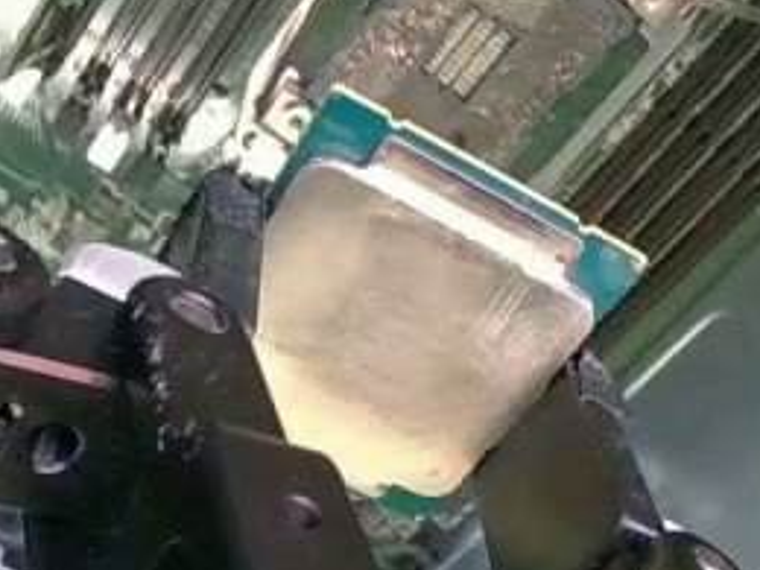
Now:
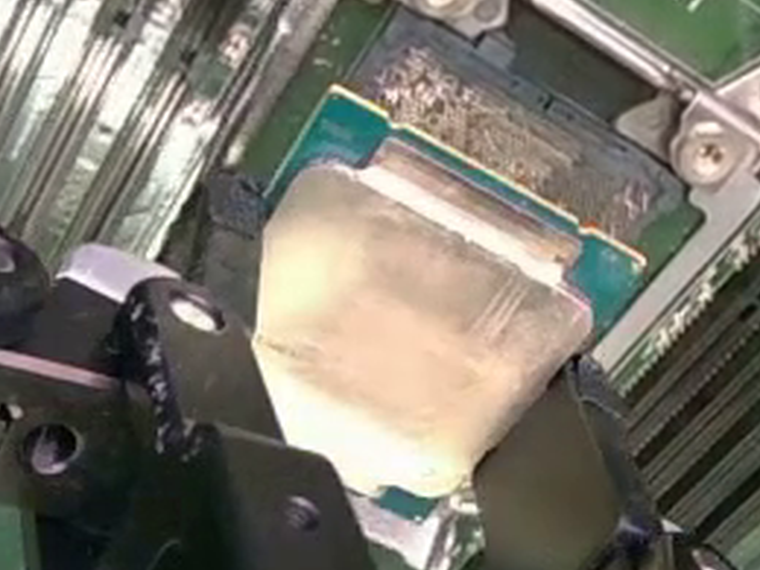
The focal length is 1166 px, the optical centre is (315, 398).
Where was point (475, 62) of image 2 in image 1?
out of view
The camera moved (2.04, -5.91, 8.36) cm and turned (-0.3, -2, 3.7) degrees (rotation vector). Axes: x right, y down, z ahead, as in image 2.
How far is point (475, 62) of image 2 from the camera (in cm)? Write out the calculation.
Same point in image 1: out of view, so can't triangulate
Depth by eye ≈ 16.1 cm
